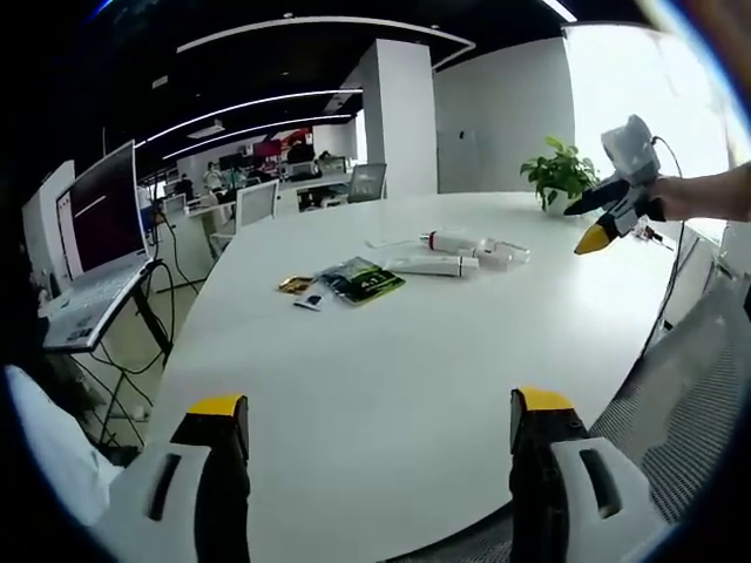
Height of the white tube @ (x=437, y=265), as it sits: 1.1 inches
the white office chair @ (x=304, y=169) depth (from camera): 131.5 inches
